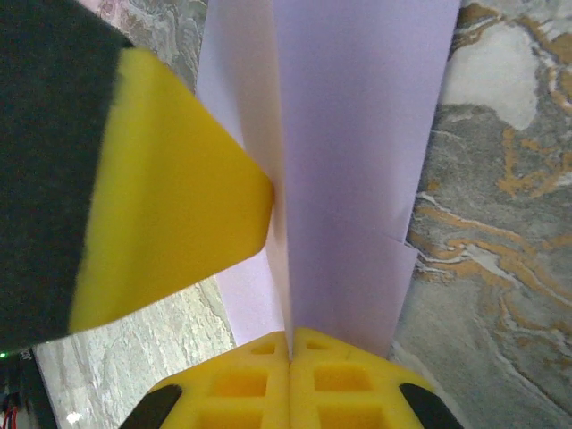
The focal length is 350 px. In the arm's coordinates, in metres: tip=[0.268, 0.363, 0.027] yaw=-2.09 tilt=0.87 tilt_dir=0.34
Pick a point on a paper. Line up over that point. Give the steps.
Paper: pixel (360, 66)
Going straight down, the gripper lands at: (310, 340)
Gap right in the image ~ 0.021 m
Gap up in the image ~ 0.072 m
Image right, in the arm's axes = (cos(yaw), sin(yaw)) = (cos(-2.09), sin(-2.09)) = (-0.496, -0.868)
Image up, in the arm's axes = (-sin(yaw), cos(yaw)) = (0.868, -0.496)
Move = gap right * image right + gap up * image up = 0.021 * (-0.496, -0.868) + 0.072 * (0.868, -0.496) = (0.052, -0.054) m
New position = tip + move = (0.268, 0.363) + (0.052, -0.054) = (0.320, 0.309) m
Length of the move = sqrt(0.052**2 + (-0.054)**2) = 0.075 m
Lined up before the move (within 0.02 m)? 0.075 >= 0.02, so no
